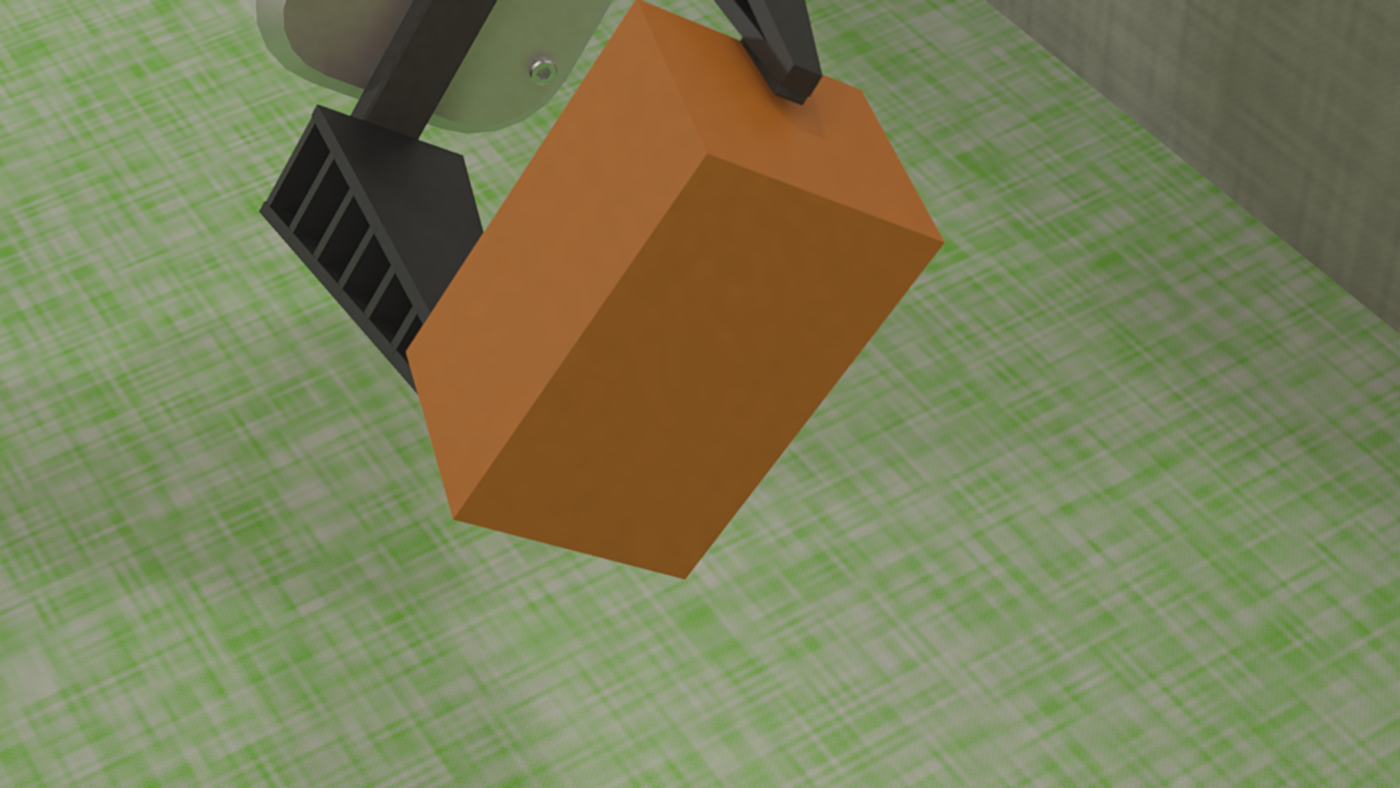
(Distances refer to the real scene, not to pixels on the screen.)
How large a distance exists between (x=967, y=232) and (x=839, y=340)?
33.1cm

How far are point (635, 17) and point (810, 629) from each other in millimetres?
257

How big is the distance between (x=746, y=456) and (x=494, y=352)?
0.04 metres

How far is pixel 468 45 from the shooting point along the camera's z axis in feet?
1.37

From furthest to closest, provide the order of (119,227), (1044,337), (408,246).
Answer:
(119,227) → (1044,337) → (408,246)

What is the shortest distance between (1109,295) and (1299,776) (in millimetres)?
154

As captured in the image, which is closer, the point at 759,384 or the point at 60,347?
the point at 759,384

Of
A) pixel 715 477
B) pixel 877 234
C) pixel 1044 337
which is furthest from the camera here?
pixel 1044 337

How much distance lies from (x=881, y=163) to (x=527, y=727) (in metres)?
0.24

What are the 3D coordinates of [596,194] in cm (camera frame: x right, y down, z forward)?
(-1.3, -2.6, 31.8)

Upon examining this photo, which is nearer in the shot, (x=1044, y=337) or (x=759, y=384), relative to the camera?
(x=759, y=384)

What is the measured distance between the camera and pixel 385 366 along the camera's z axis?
2.035 ft

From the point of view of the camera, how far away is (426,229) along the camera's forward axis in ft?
1.31

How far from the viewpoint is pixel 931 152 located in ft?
2.21

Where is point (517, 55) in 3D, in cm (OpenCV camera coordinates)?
(-3.2, -5.9, 42.9)

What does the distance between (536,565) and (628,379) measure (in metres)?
0.26

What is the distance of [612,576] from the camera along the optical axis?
56.8 cm

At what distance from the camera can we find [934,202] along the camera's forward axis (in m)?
0.66

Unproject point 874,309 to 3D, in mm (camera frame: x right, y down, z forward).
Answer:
(23, -11, 323)

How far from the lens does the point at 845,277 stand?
31.8 centimetres

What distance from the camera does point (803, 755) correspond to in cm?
52.9

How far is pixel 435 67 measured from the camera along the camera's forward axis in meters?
0.42
